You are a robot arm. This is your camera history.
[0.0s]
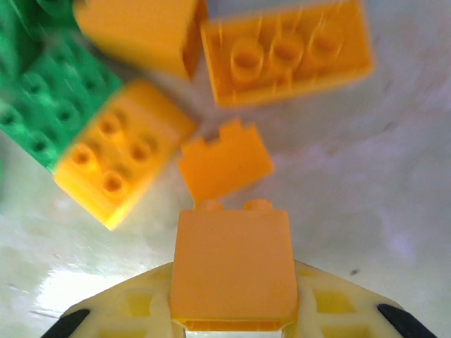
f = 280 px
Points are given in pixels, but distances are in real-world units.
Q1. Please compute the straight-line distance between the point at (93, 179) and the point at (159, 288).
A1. 59 mm.

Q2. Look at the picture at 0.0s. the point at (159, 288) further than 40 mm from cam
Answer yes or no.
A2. Yes.

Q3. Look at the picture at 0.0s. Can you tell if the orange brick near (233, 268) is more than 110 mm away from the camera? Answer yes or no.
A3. No.

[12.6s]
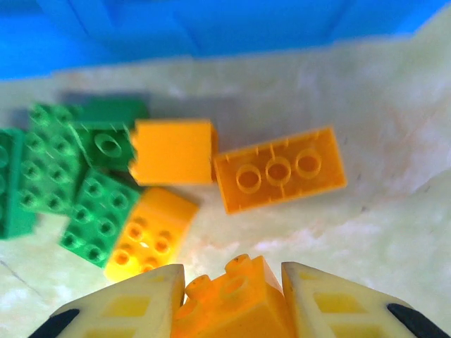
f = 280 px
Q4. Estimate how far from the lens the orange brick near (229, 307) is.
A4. 72 mm.

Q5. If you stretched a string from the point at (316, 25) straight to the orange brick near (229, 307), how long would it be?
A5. 123 mm.

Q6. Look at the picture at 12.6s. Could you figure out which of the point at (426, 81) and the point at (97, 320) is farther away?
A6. The point at (426, 81).

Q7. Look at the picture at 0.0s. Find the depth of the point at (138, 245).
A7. 131 mm.

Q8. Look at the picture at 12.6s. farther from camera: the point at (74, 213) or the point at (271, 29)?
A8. The point at (74, 213).

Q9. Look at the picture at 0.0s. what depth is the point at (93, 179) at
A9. 110 mm.

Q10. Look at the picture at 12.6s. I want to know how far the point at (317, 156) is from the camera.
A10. 143 mm.

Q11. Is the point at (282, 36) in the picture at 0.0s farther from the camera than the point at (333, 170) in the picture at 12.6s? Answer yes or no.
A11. No.

